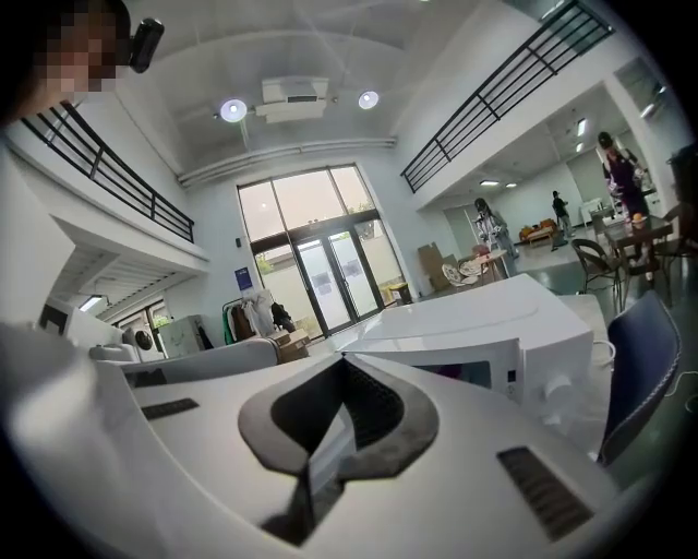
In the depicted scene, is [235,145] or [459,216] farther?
[459,216]

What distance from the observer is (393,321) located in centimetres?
41.4

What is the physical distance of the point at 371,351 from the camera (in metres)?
0.29

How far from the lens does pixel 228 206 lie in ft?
10.94

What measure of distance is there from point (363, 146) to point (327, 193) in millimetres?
1863

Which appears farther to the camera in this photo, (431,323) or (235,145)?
(235,145)

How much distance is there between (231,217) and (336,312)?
3.39 meters

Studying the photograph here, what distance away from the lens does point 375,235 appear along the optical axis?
4.30m

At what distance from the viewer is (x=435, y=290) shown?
404.5 centimetres

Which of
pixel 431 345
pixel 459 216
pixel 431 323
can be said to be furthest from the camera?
pixel 459 216

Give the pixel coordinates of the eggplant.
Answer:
[443,371]

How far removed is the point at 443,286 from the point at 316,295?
327.2cm

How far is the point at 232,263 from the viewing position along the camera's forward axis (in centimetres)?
322.0

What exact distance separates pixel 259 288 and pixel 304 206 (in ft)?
7.48

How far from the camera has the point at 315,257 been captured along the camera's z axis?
3853mm

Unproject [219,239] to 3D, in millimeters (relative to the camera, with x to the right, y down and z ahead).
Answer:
(-2950, -854, 3193)

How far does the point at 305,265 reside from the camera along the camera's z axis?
377.4 centimetres

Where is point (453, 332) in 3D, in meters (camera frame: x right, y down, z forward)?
(0.174, 0.092, 0.239)
